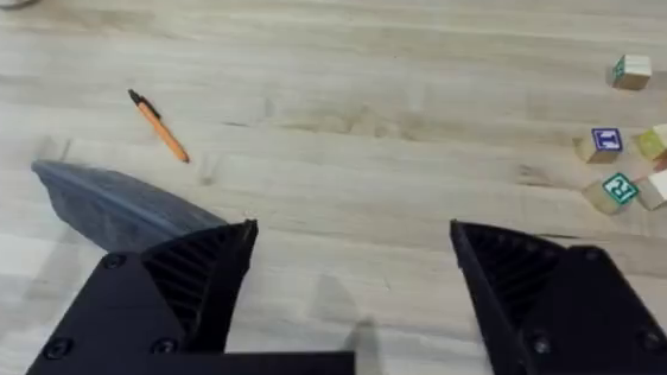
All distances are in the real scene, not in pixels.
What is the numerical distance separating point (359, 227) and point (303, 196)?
0.08m

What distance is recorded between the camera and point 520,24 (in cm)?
59.0

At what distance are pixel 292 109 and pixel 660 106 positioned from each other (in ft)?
1.49

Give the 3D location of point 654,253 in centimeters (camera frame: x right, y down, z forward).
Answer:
(33.6, 6.9, 44.1)

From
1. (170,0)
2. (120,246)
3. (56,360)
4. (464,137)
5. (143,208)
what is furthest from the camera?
(170,0)

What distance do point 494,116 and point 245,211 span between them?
0.32 meters

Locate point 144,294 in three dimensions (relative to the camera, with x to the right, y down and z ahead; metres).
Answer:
(-0.055, 0.031, 0.128)

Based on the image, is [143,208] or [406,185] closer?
[143,208]

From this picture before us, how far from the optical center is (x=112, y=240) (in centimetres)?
47.0

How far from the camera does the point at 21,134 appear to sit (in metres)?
0.59

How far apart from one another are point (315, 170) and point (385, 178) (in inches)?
3.34

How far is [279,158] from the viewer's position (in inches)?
21.16

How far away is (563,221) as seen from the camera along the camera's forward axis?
18.34 inches

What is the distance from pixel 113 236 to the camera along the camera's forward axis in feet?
1.52

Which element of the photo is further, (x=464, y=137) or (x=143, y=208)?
(x=464, y=137)

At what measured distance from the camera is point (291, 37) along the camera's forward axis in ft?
2.04

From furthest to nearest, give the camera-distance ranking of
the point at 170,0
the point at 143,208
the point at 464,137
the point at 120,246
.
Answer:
the point at 170,0 > the point at 464,137 > the point at 120,246 > the point at 143,208

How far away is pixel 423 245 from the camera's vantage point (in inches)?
18.59

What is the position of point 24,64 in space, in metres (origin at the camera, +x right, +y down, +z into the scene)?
(-0.450, -0.179, 0.650)

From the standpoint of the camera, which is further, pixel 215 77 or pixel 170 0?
pixel 170 0

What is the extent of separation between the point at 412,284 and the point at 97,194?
0.33 m

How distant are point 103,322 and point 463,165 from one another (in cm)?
44.8

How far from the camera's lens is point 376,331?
439mm
